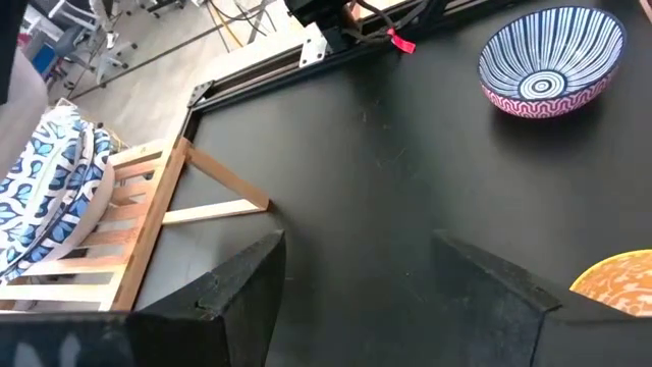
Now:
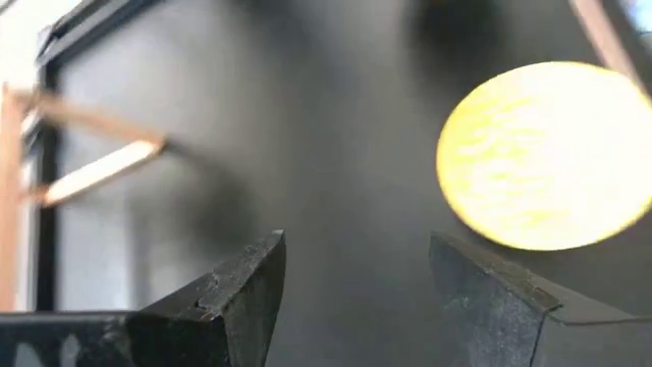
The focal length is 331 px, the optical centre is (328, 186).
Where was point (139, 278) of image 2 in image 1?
hidden
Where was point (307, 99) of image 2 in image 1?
[415, 205]
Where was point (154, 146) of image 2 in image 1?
[262, 205]
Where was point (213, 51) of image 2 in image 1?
[336, 137]
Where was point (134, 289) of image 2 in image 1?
hidden
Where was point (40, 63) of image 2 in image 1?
[191, 109]
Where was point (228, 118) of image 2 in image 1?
[335, 200]
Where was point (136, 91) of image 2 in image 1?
[259, 152]
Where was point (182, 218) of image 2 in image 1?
hidden
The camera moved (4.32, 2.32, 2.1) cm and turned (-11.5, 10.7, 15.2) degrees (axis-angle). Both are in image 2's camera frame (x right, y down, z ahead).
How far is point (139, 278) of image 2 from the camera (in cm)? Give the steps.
Match in image 1: hidden, so can't triangulate
Depth by eye ≈ 41.7 cm
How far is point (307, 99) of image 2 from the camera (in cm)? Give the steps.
Match in image 1: (415, 205)
Lens distortion: small
With the camera's turn undone = (415, 205) rotated by (11.5, -10.7, -15.2) degrees = (346, 124)
Parallax in x = 346 − 307 = 39 px
Pixels from centre = 346 − 328 = 18 px
Depth = (focal length × move right − pixels from centre × move ahead) ÷ parallax = (331 × 4.32 − 18 × 2.1) ÷ 39 = (1429.92 − 37.8) ÷ 39 = 1392.12 ÷ 39 = 35.7 cm
